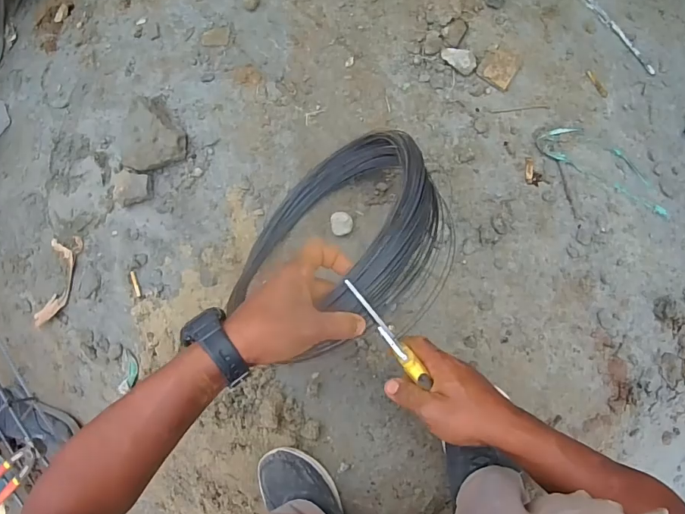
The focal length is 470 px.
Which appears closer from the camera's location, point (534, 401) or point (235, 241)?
point (534, 401)

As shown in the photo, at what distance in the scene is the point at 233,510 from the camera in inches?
24.85

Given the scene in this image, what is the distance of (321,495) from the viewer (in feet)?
1.915

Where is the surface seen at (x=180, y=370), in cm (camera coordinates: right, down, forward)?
(-13.2, 9.2, 35.5)

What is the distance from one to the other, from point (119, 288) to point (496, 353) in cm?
63.9

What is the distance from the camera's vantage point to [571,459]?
352 mm

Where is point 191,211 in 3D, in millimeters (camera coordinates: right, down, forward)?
(-251, -76, 746)

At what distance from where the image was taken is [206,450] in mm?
670

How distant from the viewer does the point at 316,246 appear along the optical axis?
1.446ft

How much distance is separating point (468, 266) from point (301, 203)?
0.256 meters

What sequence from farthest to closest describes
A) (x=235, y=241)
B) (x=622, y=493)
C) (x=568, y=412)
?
(x=235, y=241), (x=568, y=412), (x=622, y=493)

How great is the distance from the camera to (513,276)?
62.1 cm

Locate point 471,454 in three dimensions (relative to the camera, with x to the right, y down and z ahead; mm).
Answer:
(168, 256, 551)

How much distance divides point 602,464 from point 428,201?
0.320 m

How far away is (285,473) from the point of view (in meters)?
0.589

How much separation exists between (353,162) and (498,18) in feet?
1.163

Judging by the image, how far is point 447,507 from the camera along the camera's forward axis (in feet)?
1.923

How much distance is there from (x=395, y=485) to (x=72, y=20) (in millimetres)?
1134

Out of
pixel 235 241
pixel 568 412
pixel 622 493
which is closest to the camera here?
pixel 622 493

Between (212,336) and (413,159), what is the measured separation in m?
0.277

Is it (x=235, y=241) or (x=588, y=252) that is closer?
(x=588, y=252)

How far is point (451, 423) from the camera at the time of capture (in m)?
0.383

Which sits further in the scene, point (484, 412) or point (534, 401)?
point (534, 401)
